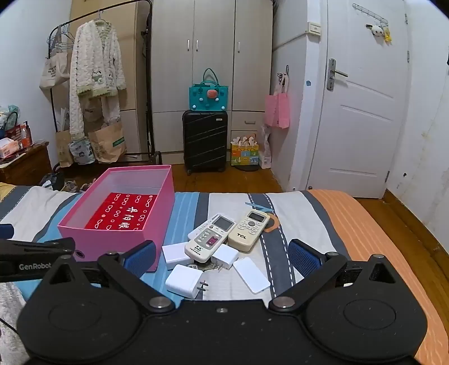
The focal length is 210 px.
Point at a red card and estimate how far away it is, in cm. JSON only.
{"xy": [120, 212], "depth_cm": 52.3}
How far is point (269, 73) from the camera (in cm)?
167.3
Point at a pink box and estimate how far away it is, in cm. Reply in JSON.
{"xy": [155, 179], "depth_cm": 58.1}
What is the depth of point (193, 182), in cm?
172.0
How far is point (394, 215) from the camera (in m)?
1.40
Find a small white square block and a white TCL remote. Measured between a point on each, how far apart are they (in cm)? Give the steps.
Small white square block: pixel (225, 255), depth ≈ 41.3 cm
White TCL remote: pixel (245, 233), depth ≈ 45.6 cm
Difference across the image ≈ 5.9 cm
Depth difference = 45.6 − 41.3 = 4.3 cm
Distance = √(difference across the image² + depth difference²) = √(5.9² + 4.3²) = 7.3 cm
